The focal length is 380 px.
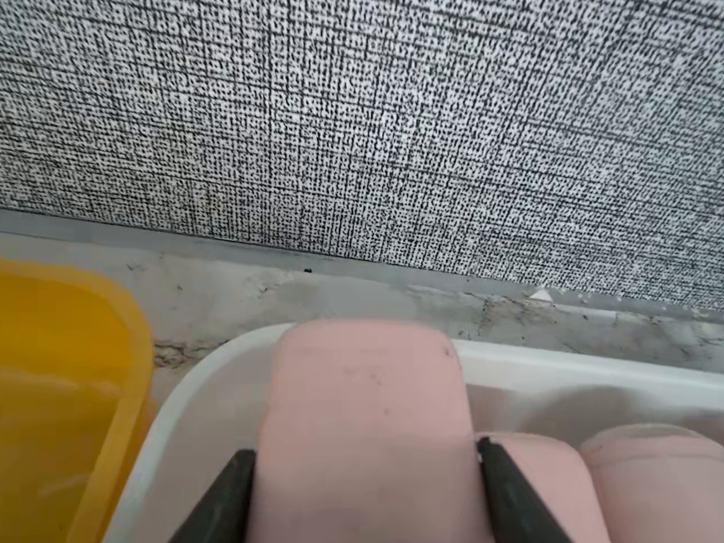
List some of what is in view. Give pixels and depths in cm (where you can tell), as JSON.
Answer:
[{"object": "pink sharpener", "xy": [364, 382], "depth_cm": 8.4}, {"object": "yellow tray", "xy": [121, 308], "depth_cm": 16.5}, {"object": "white tray", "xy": [201, 382]}]

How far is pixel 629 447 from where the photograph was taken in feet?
0.47

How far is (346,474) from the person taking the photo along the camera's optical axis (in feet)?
0.24

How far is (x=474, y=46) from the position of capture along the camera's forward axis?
211mm

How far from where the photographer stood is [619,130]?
9.45 inches

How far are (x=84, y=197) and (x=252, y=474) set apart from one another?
301 millimetres

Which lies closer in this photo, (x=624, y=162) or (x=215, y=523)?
(x=215, y=523)

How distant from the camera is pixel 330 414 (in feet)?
0.26

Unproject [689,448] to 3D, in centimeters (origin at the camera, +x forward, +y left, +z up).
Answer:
(13.8, -12.0, -6.0)

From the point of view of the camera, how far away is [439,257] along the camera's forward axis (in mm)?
315

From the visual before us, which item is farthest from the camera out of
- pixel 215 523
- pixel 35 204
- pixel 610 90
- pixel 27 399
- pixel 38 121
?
pixel 35 204

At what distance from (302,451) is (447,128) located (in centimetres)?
21.8

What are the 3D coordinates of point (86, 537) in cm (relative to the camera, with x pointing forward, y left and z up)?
(12.0, 8.7, -7.8)

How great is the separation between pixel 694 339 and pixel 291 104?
13.52 inches

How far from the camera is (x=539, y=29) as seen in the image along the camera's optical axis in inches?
8.02

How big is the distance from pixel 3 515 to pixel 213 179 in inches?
8.00

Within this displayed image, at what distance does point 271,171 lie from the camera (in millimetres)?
272

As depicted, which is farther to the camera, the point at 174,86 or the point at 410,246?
the point at 410,246
